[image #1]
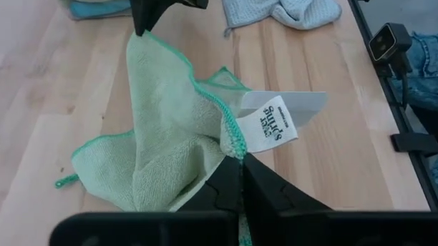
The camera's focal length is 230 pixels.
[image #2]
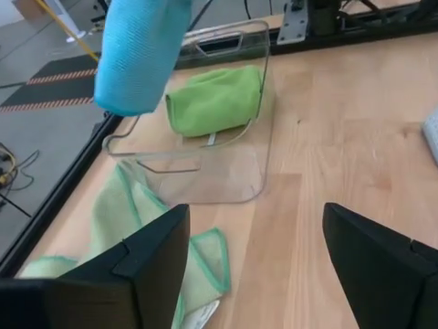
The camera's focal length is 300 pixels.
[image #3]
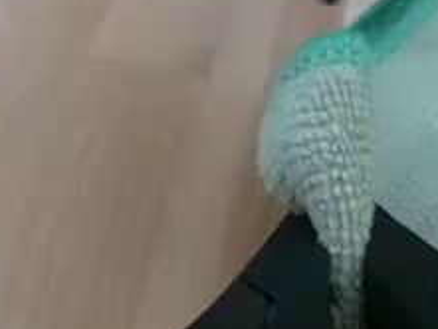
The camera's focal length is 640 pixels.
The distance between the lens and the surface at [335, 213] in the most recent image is 8.9 cm.
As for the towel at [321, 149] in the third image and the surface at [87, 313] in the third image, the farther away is the surface at [87, 313] in the third image.
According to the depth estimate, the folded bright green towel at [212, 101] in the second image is 42.7 cm from the camera.
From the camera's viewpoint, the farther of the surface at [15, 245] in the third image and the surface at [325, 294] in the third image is the surface at [15, 245] in the third image.
